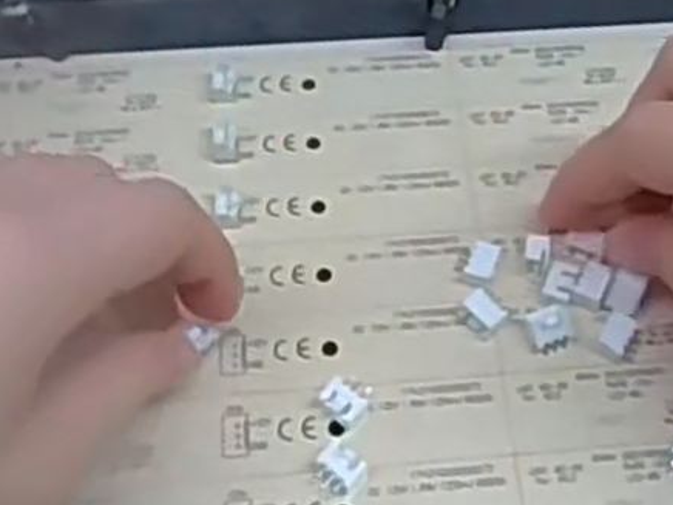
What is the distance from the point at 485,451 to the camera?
27.2 centimetres

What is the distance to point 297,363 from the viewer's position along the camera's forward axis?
0.281 metres

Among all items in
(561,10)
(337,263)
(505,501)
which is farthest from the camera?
(561,10)

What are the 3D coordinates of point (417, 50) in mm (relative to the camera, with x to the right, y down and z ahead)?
(23, -58, 325)

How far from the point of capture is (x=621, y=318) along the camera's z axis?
0.920 feet

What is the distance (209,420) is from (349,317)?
0.140ft

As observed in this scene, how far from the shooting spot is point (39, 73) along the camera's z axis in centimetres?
32.0

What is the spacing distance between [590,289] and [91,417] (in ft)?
0.411

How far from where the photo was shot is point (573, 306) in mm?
284

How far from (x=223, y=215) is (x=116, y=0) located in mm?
77

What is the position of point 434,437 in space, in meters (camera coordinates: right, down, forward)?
(0.023, 0.043, 0.273)

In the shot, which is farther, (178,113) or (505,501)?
(178,113)

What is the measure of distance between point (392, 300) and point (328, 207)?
3.2 centimetres

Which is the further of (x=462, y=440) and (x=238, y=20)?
(x=238, y=20)

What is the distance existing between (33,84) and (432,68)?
11.2 centimetres

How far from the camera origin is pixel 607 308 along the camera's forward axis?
0.283m

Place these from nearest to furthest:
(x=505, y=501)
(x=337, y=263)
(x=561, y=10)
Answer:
(x=505, y=501)
(x=337, y=263)
(x=561, y=10)

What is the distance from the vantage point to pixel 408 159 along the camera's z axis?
0.308m

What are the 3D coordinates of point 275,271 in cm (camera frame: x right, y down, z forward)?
(-1.5, 0.4, 29.2)

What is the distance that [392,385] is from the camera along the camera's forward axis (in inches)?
10.96

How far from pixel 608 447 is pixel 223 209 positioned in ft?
0.368

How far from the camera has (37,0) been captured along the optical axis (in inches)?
12.57

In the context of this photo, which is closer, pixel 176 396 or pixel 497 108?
pixel 176 396
